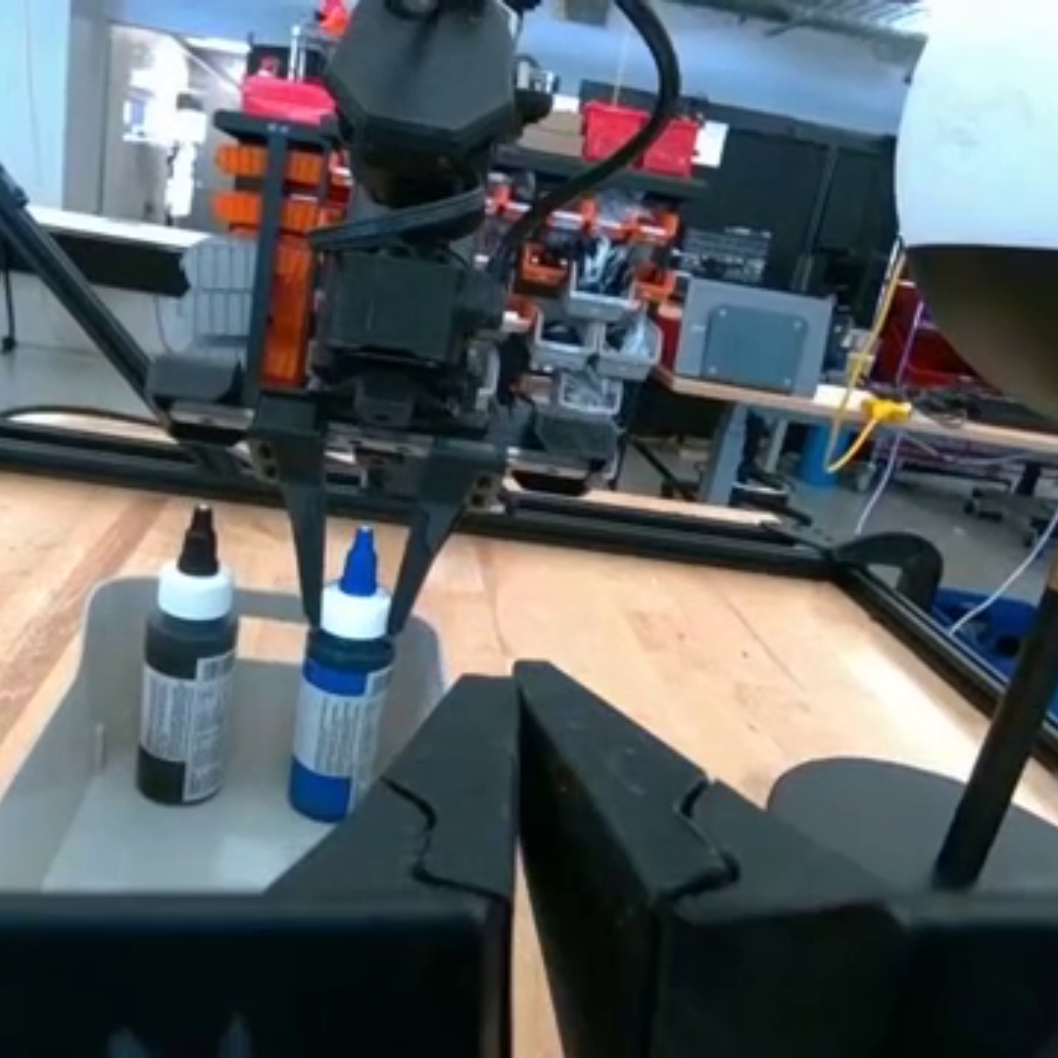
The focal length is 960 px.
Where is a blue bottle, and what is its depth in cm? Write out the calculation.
Position in the image: (336, 715)
Edge pixels: (320, 818), (371, 531)
Size in the image = √((371 − 320)² + (818 − 531)²) = 291 px
Real size ≈ 11.7 cm
Depth = focal length × real size ÷ size in the image = 960 × 11.7 ÷ 291 = 38.6 cm
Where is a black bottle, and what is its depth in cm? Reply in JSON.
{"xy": [186, 697], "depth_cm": 35.8}
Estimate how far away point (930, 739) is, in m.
0.54
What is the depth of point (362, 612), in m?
0.36
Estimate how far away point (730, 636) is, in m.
0.63
